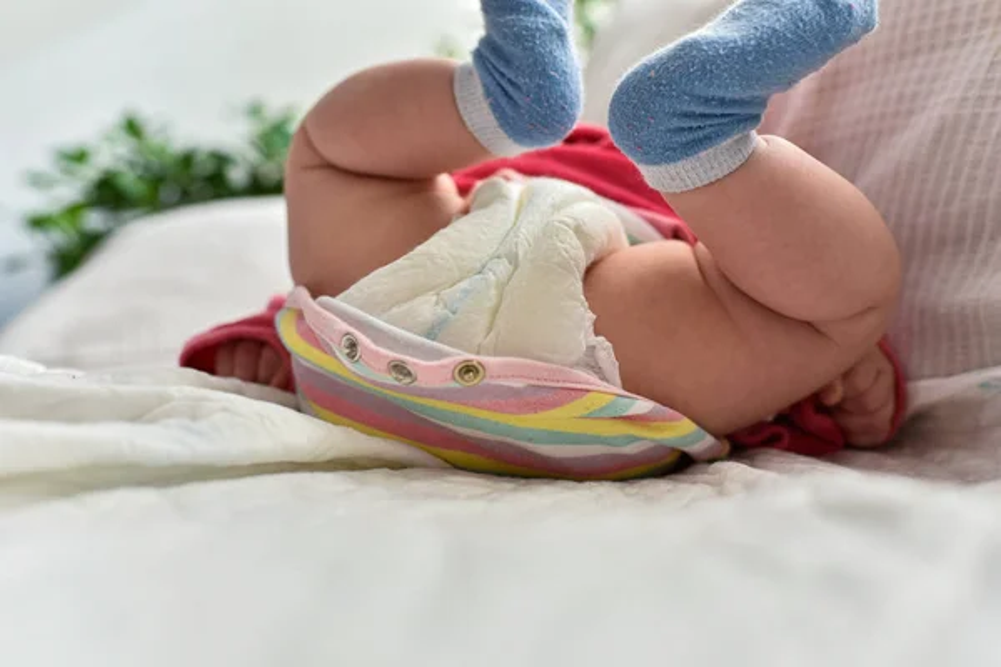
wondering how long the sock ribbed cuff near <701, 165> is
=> About 5.0 centimeters.
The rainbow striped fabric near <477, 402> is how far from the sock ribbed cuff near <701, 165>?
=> About 15.0 centimeters.
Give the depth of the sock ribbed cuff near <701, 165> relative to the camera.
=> About 61.9 centimeters.
